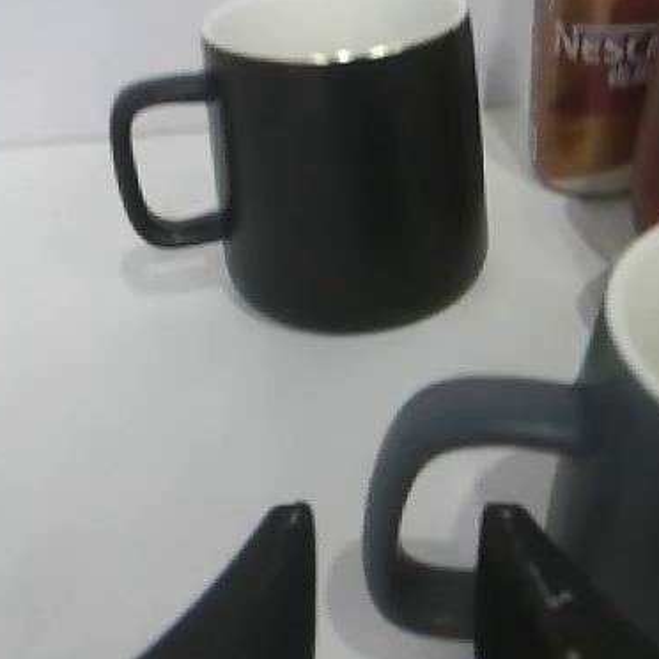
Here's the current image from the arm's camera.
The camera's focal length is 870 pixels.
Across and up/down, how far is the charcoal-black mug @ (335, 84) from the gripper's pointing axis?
14mm to the left and 55mm up

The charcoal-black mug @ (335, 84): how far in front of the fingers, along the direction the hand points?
approx. 139mm

